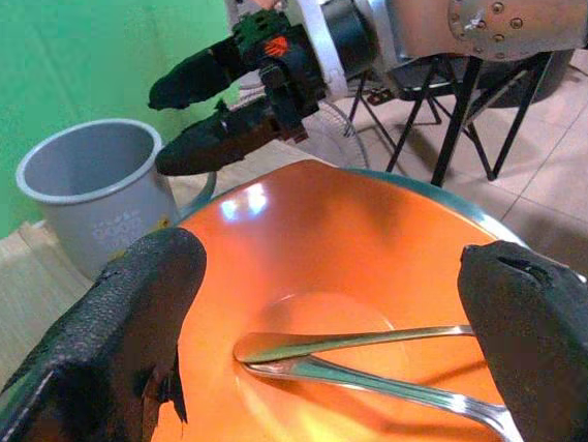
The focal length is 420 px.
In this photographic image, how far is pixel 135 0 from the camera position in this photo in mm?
311

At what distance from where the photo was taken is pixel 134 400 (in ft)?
0.225

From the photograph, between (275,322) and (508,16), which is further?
(275,322)

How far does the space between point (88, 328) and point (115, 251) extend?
0.636 feet

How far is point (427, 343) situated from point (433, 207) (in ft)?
0.227

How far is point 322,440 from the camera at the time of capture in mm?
197

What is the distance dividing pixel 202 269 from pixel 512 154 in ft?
4.656

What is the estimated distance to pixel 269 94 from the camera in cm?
20.5

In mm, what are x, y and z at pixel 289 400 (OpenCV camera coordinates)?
(-2, 89, 209)

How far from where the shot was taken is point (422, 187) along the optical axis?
0.237 m

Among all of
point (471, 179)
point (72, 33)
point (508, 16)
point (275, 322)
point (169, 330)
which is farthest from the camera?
point (471, 179)

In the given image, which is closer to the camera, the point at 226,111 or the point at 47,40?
the point at 226,111

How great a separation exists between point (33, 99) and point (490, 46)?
0.287 m

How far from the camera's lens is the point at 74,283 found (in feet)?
0.956

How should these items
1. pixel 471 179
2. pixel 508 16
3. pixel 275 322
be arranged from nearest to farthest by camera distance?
pixel 508 16 → pixel 275 322 → pixel 471 179

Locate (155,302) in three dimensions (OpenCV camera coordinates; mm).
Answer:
(-25, 15, 75)

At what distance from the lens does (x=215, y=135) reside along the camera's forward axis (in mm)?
211

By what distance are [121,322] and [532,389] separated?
0.231ft

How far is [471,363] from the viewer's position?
190 mm

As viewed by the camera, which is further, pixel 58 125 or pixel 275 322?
pixel 58 125

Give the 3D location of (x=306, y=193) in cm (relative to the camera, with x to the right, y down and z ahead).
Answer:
(0.7, -1.6, 24.2)

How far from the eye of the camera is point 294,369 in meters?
0.210

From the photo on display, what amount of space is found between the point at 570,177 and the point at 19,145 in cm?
137.6
